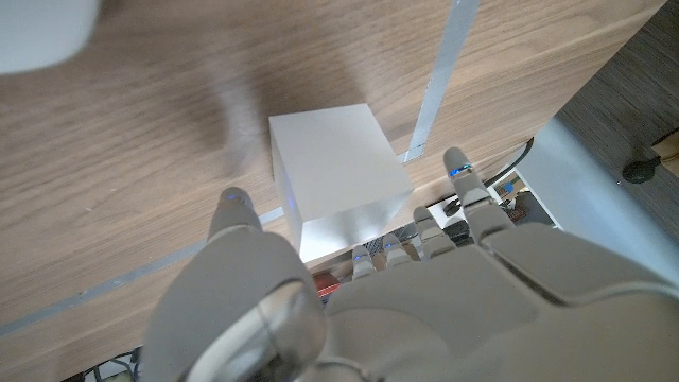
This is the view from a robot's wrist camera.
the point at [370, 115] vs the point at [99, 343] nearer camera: the point at [370, 115]
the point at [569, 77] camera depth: 24.0 cm
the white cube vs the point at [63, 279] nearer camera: the white cube
